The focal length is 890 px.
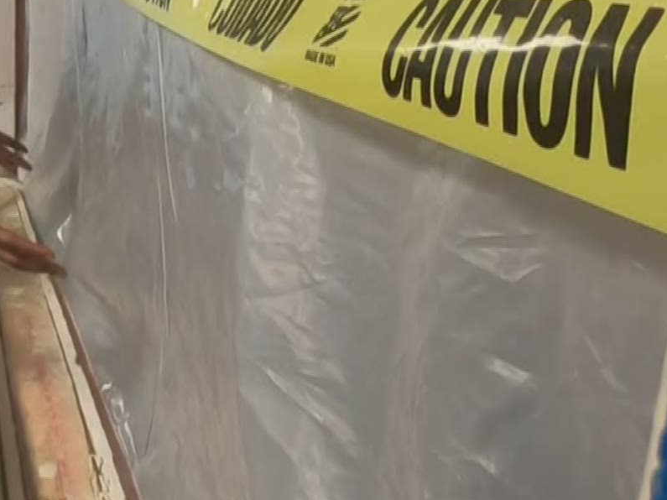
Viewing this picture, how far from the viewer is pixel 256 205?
1.50ft

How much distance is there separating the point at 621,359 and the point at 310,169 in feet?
0.61

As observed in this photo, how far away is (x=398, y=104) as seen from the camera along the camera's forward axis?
1.00 ft

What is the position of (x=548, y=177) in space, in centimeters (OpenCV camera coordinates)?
(5, -2, 24)

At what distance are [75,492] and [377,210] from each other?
1.81 ft

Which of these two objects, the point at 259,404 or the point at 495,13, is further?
the point at 259,404

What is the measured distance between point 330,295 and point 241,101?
14 centimetres

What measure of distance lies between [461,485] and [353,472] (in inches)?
2.9

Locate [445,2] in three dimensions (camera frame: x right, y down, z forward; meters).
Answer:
(0.03, -0.08, 0.29)

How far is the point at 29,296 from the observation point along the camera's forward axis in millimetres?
1218

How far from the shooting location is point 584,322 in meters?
0.26

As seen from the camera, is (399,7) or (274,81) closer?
(399,7)

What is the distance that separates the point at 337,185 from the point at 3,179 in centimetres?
130

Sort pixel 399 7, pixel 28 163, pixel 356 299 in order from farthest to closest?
pixel 28 163, pixel 356 299, pixel 399 7

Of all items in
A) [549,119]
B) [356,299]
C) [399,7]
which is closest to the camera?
[549,119]

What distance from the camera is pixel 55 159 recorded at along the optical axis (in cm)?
126

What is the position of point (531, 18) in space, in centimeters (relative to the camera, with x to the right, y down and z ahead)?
(5, -6, 25)

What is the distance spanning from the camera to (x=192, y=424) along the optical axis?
1.95 ft

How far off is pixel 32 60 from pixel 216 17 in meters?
1.29

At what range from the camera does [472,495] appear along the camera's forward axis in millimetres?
307

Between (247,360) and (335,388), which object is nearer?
(335,388)

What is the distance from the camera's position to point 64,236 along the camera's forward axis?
3.67ft

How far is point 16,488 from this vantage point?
0.78m
